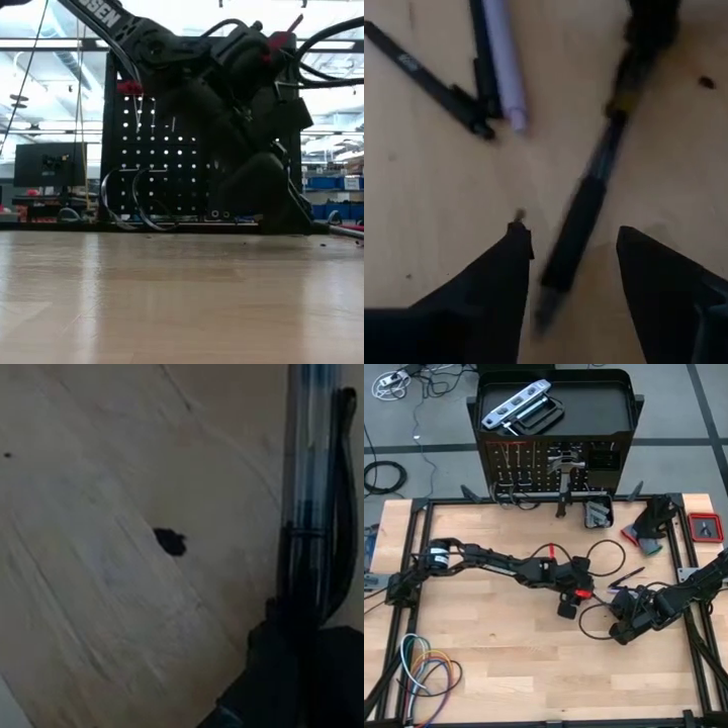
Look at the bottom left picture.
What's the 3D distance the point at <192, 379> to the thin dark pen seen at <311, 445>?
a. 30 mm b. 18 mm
a
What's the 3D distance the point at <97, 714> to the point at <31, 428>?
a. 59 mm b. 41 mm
a
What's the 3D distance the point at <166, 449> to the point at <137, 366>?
19 mm
